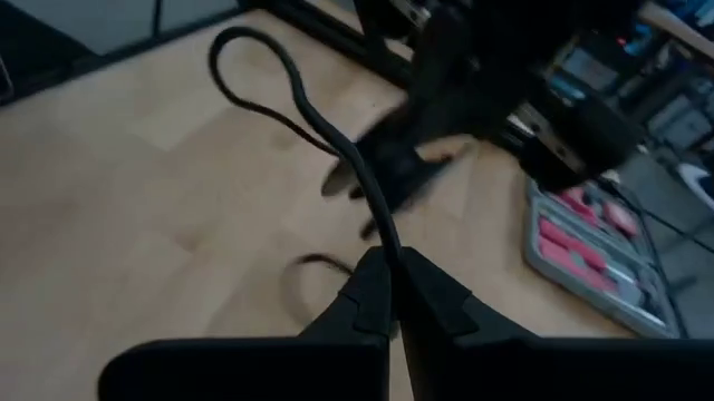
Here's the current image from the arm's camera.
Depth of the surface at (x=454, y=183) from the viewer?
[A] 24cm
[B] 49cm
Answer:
B
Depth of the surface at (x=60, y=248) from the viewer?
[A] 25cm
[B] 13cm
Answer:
A
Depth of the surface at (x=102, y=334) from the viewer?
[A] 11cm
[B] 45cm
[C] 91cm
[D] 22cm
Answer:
D
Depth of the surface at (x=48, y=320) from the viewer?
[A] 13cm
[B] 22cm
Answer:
B
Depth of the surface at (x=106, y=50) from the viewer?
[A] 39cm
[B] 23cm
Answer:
A
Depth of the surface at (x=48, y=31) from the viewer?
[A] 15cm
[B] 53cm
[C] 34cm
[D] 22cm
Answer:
C
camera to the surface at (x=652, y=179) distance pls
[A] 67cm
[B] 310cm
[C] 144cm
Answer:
B
